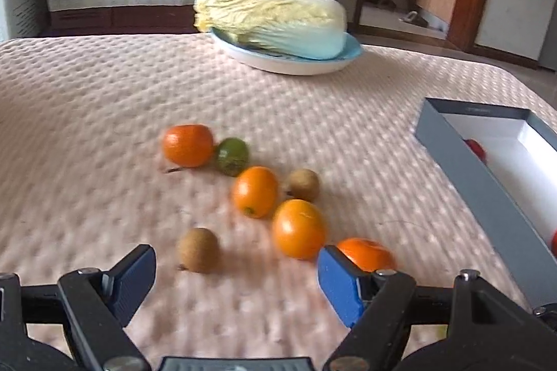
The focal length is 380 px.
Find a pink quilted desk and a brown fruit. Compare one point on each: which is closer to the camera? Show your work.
Pink quilted desk: at (35, 150), depth ~ 28.8 cm
Brown fruit: at (198, 250), depth ~ 20.5 cm
Compare the depths: 20.5 < 28.8
Closer to the camera: brown fruit
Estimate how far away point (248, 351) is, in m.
0.175
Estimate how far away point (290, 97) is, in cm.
39.8
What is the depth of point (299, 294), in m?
0.206
